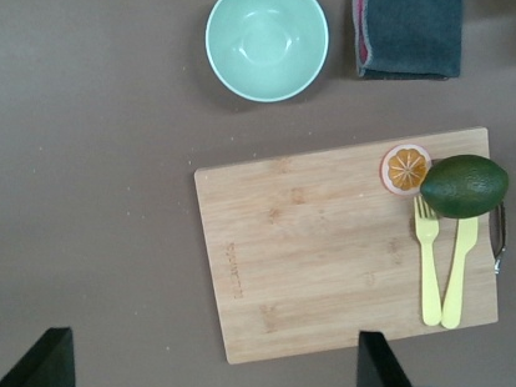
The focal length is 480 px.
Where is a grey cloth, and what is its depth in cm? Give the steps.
Position in the image: (411, 11)
Edge pixels: (360, 7), (462, 11)
Apparent span = √((462 - 360)² + (11 - 7)²) = 102 px
Actual span ≈ 11.1 cm
Depth = focal length × actual span / apparent span = 480 × 11.1 / 102 = 52.2 cm
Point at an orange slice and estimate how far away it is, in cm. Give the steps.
Position in the image: (405, 165)
Edge pixels: (393, 191), (414, 145)
Apparent span = √((414 - 393)² + (191 - 145)²) = 51 px
Actual span ≈ 5.6 cm
Depth = focal length × actual span / apparent span = 480 × 5.6 / 51 = 52.7 cm
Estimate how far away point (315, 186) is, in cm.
53.8
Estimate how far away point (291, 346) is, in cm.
57.4
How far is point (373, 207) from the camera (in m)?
0.544
